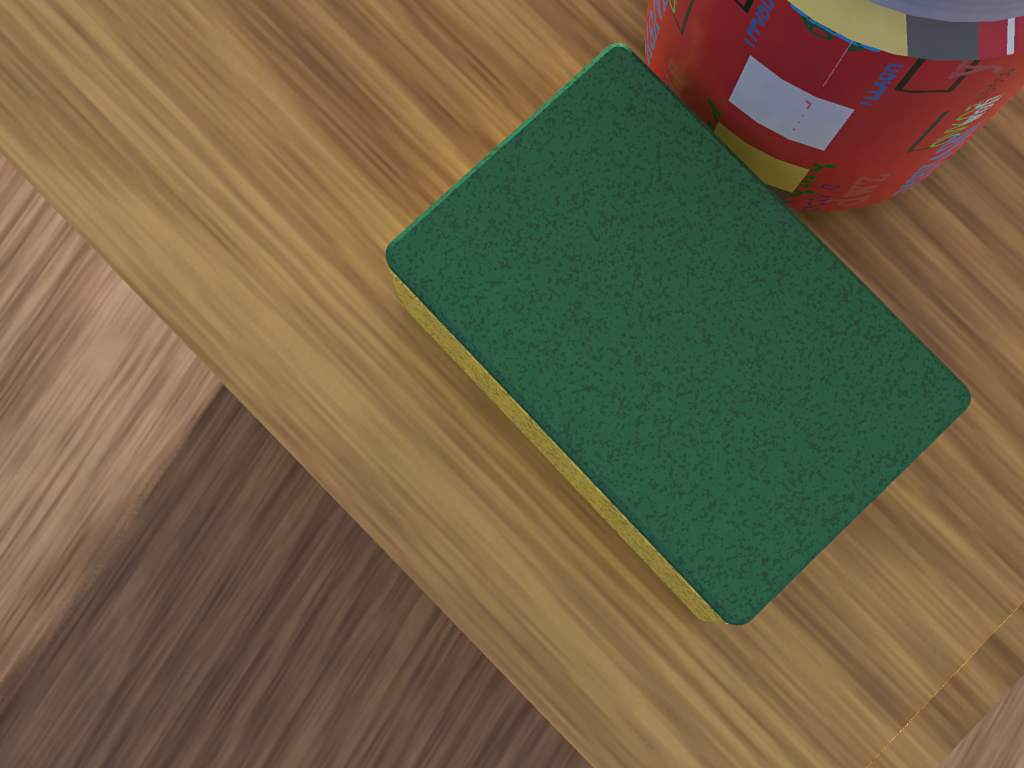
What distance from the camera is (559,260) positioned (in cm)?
24.2

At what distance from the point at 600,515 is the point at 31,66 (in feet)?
0.488

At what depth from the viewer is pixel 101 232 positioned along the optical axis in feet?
0.922

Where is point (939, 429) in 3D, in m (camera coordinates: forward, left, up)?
(0.238, -0.074, -0.008)

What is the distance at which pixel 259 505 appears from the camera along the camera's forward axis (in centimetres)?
83.0

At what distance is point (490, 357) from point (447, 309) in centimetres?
1.1

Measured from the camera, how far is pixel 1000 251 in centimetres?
28.3

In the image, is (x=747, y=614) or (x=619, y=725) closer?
(x=747, y=614)

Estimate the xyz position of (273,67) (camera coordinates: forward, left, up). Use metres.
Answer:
(0.287, 0.049, 0.065)

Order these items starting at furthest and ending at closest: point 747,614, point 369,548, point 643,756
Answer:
point 369,548
point 643,756
point 747,614

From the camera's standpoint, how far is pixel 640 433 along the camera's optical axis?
0.779ft

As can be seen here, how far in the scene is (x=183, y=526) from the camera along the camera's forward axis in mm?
828

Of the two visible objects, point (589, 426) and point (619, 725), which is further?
point (619, 725)

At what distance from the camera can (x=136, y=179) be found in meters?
0.283

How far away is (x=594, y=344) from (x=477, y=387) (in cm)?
4.4

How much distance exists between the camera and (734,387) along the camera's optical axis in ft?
0.784

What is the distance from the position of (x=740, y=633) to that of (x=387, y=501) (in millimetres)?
74

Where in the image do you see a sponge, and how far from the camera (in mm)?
(672, 337), 240 mm
